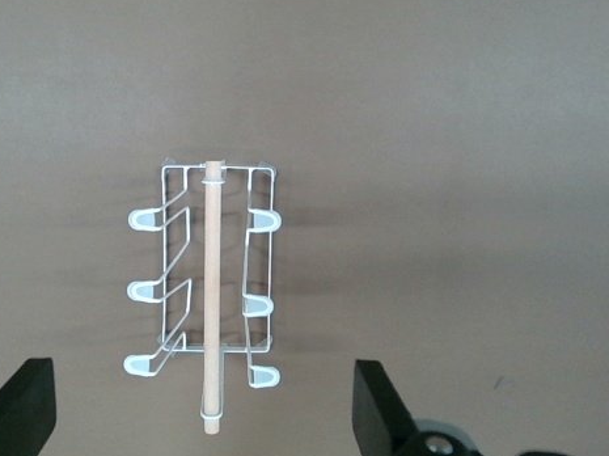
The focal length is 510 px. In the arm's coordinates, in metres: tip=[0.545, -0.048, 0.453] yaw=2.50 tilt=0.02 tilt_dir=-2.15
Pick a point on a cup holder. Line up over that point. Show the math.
Cup holder: at (258, 305)
Going straight down, the gripper lands at: (228, 223)
Error right in the picture ≈ 0.029 m
Error up in the picture ≈ -0.058 m
Picture right, in the arm's axes = (cos(yaw), sin(yaw)) = (cos(2.50), sin(2.50)) = (-0.801, 0.598)
Picture up, in the arm's axes = (-sin(yaw), cos(yaw)) = (-0.598, -0.801)
Move = error right * picture right + error up * picture up = 0.029 * (-0.801, 0.598) + (-0.058) * (-0.598, -0.801) = (0.011, 0.064) m
New position = tip + move = (0.545, -0.048) + (0.011, 0.064) = (0.556, 0.016) m
Length of the move = sqrt(0.011^2 + 0.064^2) = 0.065 m
Already lined up (within 0.02 m)? 0.065 >= 0.02, so no
